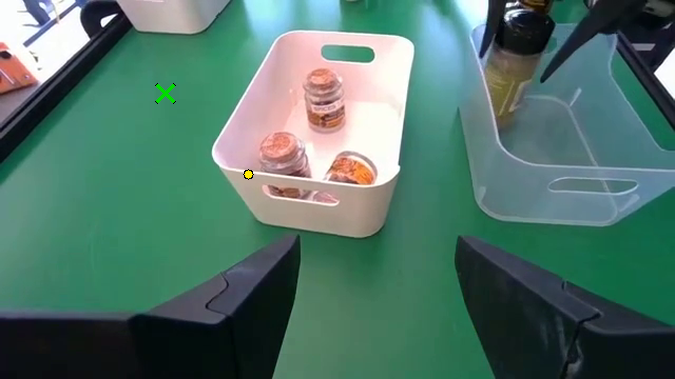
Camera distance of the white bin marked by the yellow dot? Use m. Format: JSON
{"answer_m": 0.237}
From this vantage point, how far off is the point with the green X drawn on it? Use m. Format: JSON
{"answer_m": 0.436}
